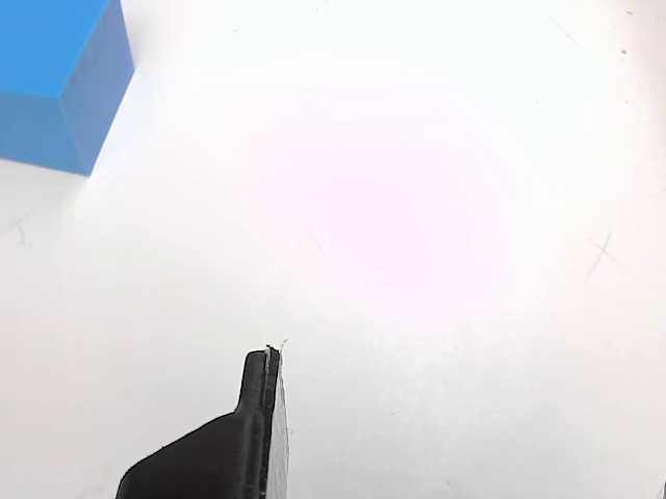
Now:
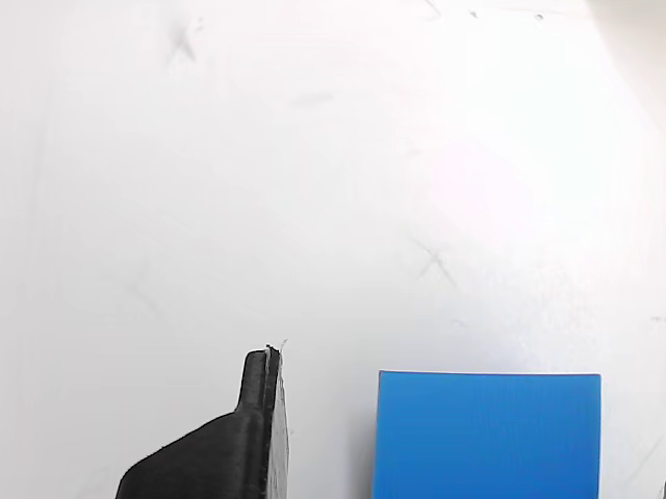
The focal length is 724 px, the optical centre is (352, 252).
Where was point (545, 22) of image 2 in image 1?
out of view
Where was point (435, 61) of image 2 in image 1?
out of view
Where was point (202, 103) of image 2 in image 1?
out of view
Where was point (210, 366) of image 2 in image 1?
out of view
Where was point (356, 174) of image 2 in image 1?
out of view
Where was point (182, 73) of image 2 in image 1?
out of view
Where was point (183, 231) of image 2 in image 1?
out of view
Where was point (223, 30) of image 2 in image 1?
out of view
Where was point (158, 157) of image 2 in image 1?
out of view
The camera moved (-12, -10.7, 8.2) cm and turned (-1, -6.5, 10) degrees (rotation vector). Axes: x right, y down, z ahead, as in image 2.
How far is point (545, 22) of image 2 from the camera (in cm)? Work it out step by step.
In image 1: out of view, so can't triangulate
Estimated depth ≈ 26.2 cm
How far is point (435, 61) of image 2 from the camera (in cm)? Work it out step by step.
In image 1: out of view, so can't triangulate
Estimated depth ≈ 25.8 cm
